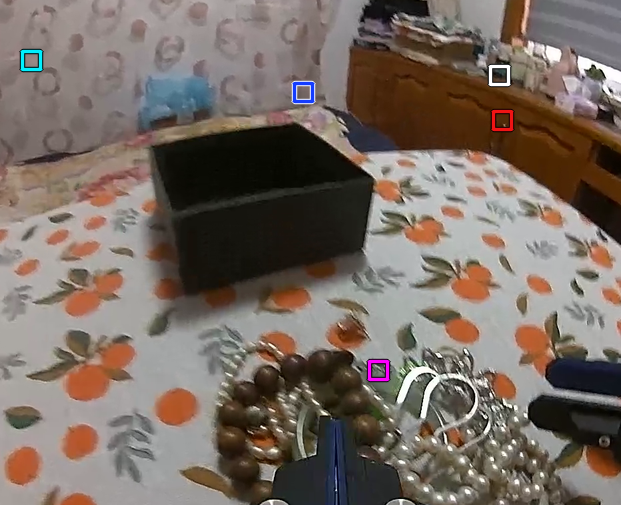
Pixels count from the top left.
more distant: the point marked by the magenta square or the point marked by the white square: The point marked by the white square.
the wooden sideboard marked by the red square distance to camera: 4.6 ft.
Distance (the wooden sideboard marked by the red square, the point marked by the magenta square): 5.0 ft.
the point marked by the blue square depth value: 7.2 ft.
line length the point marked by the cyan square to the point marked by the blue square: 4.8 ft.
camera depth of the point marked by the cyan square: 4.8 ft.
